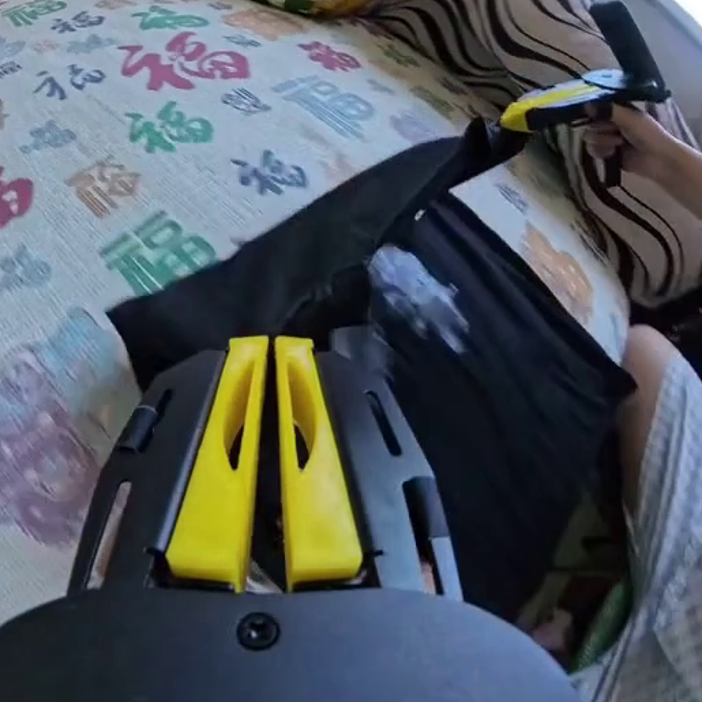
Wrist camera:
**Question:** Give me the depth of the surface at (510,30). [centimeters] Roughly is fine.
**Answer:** The camera is 67 centimeters from the surface at (510,30).

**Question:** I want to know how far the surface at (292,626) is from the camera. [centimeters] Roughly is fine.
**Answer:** Depth: 5 centimeters.

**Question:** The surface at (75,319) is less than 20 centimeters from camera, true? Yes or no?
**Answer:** No.

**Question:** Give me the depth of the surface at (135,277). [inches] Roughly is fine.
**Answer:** It's 14 inches away.

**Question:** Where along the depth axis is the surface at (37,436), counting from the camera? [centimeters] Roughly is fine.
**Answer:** The surface at (37,436) sits about 25 centimeters away.

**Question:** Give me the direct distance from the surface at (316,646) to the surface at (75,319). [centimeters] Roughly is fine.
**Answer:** Close to 38 centimeters.

